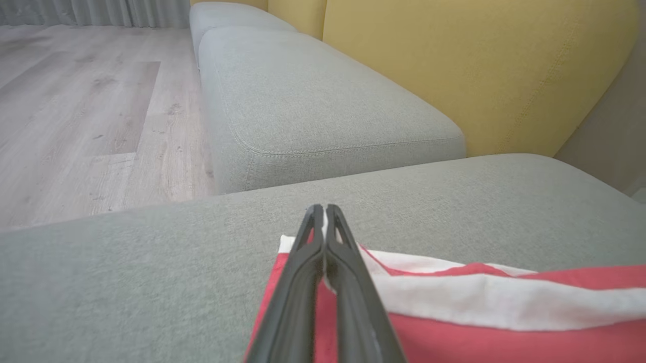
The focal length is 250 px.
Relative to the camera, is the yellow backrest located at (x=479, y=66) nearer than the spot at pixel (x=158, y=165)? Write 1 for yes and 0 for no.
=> 1
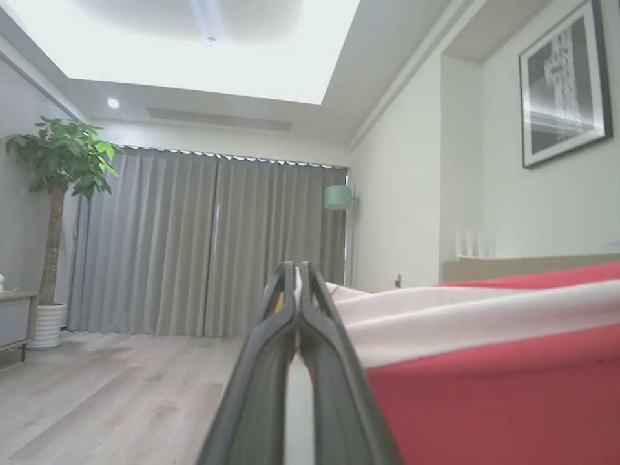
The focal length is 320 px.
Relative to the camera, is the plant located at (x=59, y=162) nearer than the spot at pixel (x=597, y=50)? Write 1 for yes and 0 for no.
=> 0
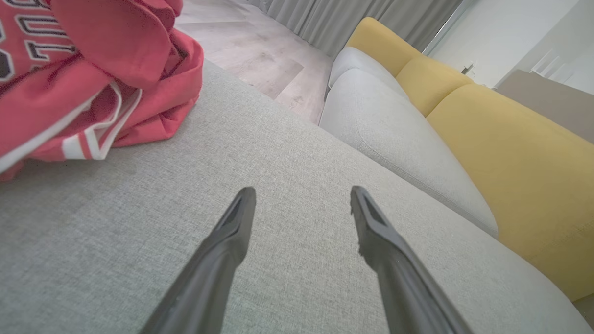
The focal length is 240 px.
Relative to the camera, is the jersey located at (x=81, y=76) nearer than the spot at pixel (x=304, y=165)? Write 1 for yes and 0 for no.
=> 1
